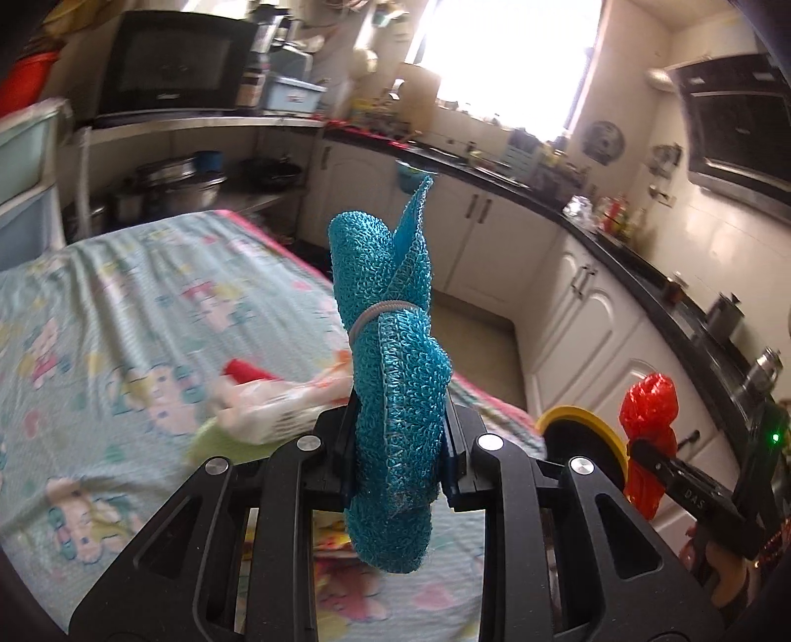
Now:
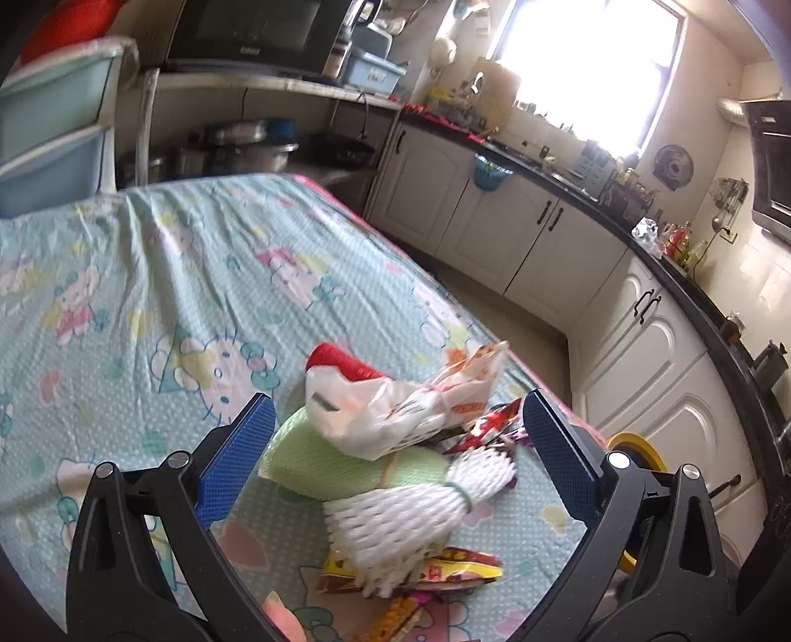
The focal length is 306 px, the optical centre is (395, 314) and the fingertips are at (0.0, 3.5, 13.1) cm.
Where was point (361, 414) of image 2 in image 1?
[237, 407]
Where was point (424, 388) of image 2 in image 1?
[304, 385]
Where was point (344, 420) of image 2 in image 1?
[231, 414]
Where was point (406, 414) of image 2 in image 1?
[272, 403]
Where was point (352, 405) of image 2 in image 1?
[235, 401]
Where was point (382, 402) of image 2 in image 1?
[254, 397]
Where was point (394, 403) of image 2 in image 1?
[269, 397]
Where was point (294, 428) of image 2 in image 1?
[209, 427]
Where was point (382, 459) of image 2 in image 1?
[271, 444]
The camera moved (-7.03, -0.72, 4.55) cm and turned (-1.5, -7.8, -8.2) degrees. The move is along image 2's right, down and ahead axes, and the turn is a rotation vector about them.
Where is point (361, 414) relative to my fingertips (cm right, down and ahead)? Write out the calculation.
In image 1: (237, 407)
Lens distortion: too large to triangulate
Depth by eye ≈ 15.0 cm
Right of the camera ≈ -1.7 cm
Down from the camera ≈ 5.1 cm
From the fingertips = (right, down, depth) − fingertips = (-1.7, 5.1, 15.0) − (0.0, 3.5, 13.1) = (-1.7, 1.6, 1.9) cm
Between the fingers? no
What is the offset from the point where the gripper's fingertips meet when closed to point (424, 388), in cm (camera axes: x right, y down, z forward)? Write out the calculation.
In image 1: (304, 385)
Lens distortion: too large to triangulate
Depth by eye ≈ 19.7 cm
Right of the camera = (x − centre x) × depth / focal length = (424 − 395) × 19.7 / 306 = 1.9 cm
Down from the camera = (y − centre y) × depth / focal length = (388 − 314) × 19.7 / 306 = 4.8 cm
From the fingertips = (right, down, depth) − fingertips = (1.9, 4.8, 19.7) − (0.0, 3.5, 13.1) = (1.9, 1.3, 6.6) cm
Between the fingers? no
